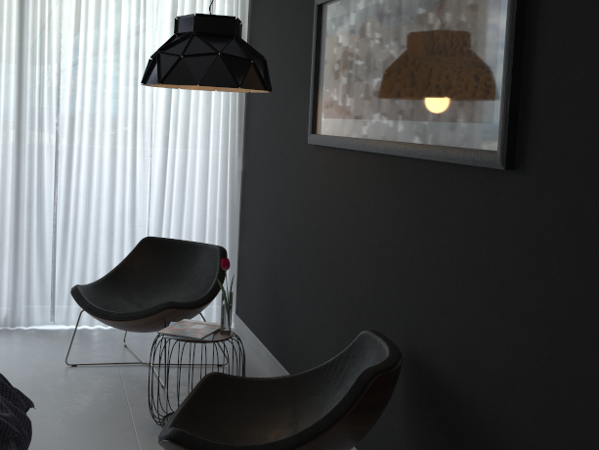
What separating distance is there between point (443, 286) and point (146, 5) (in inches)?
136

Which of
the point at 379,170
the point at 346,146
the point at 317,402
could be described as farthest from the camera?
the point at 346,146

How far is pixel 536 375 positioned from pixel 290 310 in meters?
2.41

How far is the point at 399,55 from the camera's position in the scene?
3251 millimetres

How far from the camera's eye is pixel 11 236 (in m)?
5.54

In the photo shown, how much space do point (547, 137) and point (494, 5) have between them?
499 mm

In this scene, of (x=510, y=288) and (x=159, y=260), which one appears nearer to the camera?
(x=510, y=288)

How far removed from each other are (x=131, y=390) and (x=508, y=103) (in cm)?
281

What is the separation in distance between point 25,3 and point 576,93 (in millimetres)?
4139

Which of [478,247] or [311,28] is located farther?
[311,28]

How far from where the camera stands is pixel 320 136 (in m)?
4.09

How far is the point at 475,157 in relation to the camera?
260 cm

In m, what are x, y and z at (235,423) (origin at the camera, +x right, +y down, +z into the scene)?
(-0.24, 0.73, 3.21)

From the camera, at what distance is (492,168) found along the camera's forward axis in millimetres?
2578

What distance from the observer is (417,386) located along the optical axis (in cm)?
306

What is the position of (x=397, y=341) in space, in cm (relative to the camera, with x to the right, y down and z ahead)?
(36, 43, 324)

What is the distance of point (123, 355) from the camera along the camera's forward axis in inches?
202

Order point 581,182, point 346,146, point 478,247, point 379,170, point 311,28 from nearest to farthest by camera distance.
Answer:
point 581,182 < point 478,247 < point 379,170 < point 346,146 < point 311,28

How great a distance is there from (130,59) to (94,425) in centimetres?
258

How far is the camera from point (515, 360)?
7.99ft

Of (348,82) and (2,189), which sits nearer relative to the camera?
(348,82)

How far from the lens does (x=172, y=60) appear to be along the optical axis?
145 inches

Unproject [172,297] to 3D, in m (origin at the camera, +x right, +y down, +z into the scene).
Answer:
(-0.75, 0.43, 5.10)
